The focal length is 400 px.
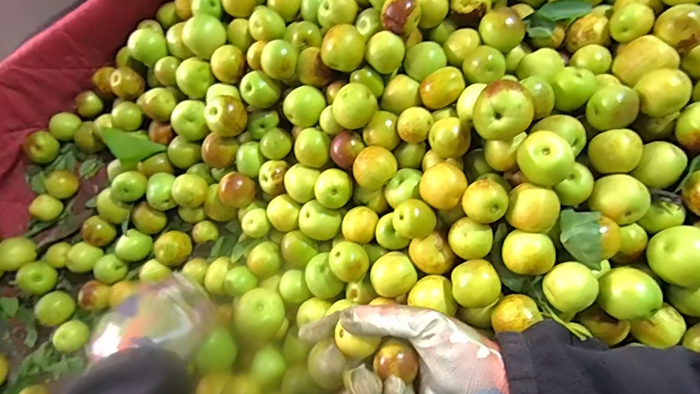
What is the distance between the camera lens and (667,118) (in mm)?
327

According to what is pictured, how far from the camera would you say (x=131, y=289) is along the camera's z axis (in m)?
0.45

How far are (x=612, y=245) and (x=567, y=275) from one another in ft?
0.13

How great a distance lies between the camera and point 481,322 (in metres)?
0.33

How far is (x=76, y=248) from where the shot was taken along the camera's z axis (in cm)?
46.9

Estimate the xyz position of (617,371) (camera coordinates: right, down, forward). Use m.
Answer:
(0.165, 0.108, 0.245)

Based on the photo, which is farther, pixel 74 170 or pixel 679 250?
pixel 74 170

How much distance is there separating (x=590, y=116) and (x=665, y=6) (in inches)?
5.03

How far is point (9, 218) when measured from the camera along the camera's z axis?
513 millimetres

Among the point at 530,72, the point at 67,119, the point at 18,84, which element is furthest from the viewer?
the point at 67,119

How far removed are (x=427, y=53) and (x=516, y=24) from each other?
8.2cm

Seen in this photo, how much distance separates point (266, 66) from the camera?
0.39 meters

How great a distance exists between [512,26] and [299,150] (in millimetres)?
224

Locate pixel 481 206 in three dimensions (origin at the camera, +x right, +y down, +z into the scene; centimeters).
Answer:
(10.1, 0.7, 30.5)

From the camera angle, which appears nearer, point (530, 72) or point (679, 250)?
point (679, 250)

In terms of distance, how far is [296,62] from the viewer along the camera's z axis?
384 mm

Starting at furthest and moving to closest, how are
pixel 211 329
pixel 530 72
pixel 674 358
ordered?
pixel 211 329
pixel 530 72
pixel 674 358

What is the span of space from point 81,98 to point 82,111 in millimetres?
16

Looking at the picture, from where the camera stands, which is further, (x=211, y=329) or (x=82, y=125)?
(x=82, y=125)

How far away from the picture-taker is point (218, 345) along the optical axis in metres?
0.41

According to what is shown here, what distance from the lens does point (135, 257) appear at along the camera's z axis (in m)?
0.46

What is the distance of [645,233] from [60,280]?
24.33 inches

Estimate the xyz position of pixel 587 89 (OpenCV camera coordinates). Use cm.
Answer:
(19.5, -8.8, 32.7)
